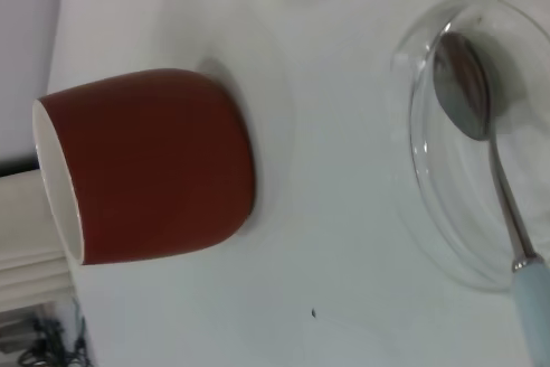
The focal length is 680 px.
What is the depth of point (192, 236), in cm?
33.7
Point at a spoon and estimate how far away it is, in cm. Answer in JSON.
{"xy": [466, 84], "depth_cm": 18.3}
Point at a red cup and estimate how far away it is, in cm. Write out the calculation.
Location: (145, 151)
Opposite edges: (127, 74), (167, 255)
Apparent size = sqrt((167 - 127)^2 + (255 - 74)^2) = 185 px
True size: about 8.9 cm
Distance = focal length * true size / apparent size = 680 * 8.9 / 185 = 32.7 cm
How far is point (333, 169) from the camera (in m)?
0.276
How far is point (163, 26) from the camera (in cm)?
39.7
